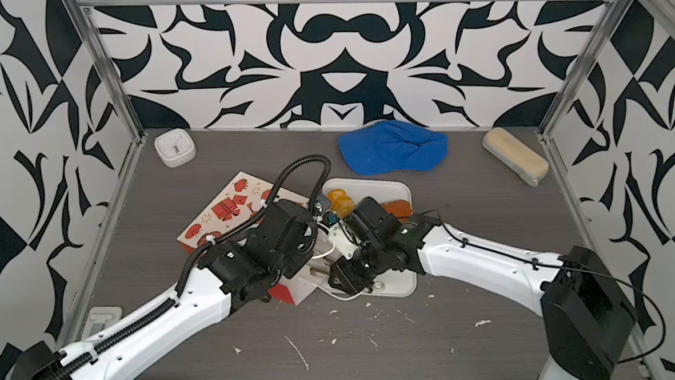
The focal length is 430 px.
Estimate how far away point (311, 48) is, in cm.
107.8
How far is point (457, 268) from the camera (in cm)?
57.9
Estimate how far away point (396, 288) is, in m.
0.922
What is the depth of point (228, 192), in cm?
96.3
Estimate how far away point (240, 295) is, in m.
0.549
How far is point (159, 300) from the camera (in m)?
0.495
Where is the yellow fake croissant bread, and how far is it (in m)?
(339, 198), 1.027 m
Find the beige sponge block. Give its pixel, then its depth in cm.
(532, 168), 111.4 cm
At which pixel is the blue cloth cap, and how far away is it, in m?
(388, 145), 1.150 m
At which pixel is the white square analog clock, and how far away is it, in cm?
(176, 148), 114.3 cm
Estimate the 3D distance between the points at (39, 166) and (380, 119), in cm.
83.7
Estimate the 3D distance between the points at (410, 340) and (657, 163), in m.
0.611
